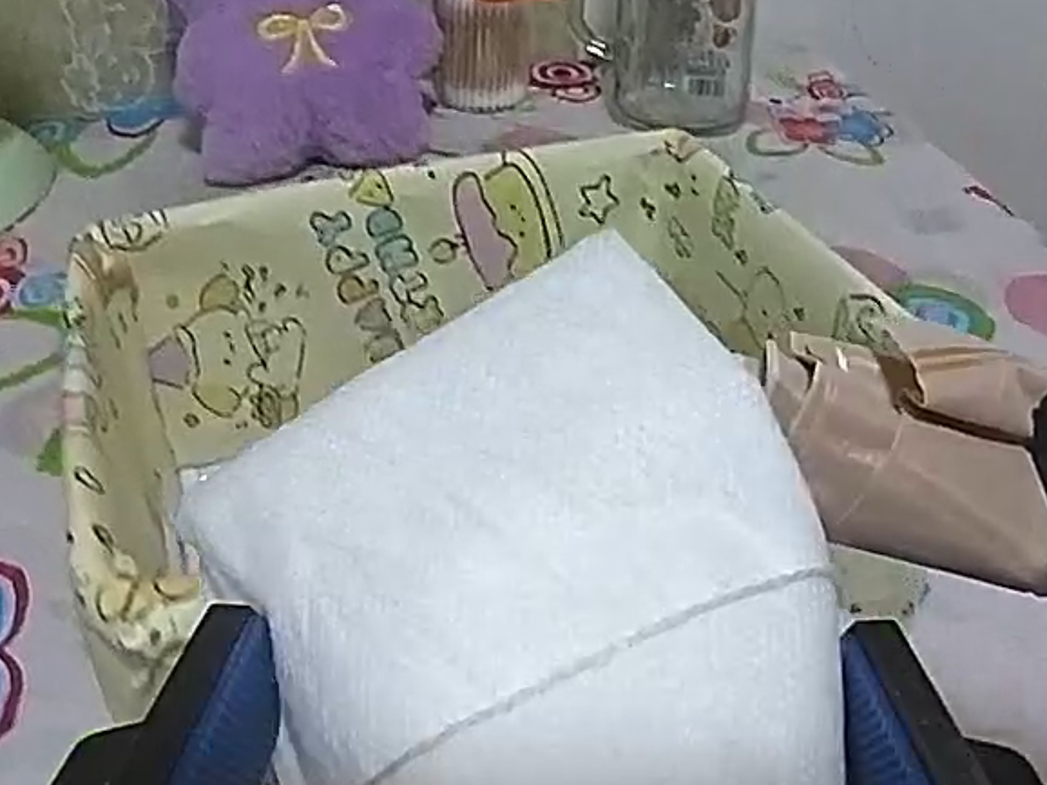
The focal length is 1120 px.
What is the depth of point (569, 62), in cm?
69.9
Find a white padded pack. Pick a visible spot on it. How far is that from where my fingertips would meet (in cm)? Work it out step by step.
Where the fingertips would meet: pixel (541, 633), depth: about 13.1 cm
White padded pack: pixel (535, 668), depth: about 10.3 cm
Ahead = object depth - fingertip depth = 10.3 - 13.1 = -2.8 cm
Right of the fingertips: about -0.1 cm
Down from the fingertips: about -0.4 cm
Distance = sqrt(ahead^2 + right^2 + down^2) = sqrt((-2.8)^2 + (-0.1)^2 + (-0.4)^2) = 2.8 cm
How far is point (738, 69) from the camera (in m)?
0.593
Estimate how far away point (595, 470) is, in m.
0.118
